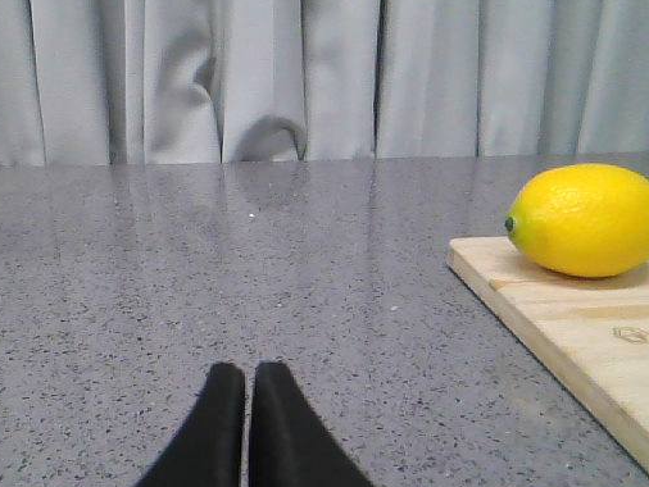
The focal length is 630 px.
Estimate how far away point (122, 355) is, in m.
0.329
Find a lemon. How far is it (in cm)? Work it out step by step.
Location: (584, 221)
Edge pixels: (582, 164), (582, 277)
Size in pixels = 277 - 164 = 113 px
Actual size ≈ 6.3 cm
Distance = focal length * actual size / size in pixels = 630 * 6.3 / 113 = 35.1 cm
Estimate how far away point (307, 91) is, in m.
0.729
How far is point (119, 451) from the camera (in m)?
0.258
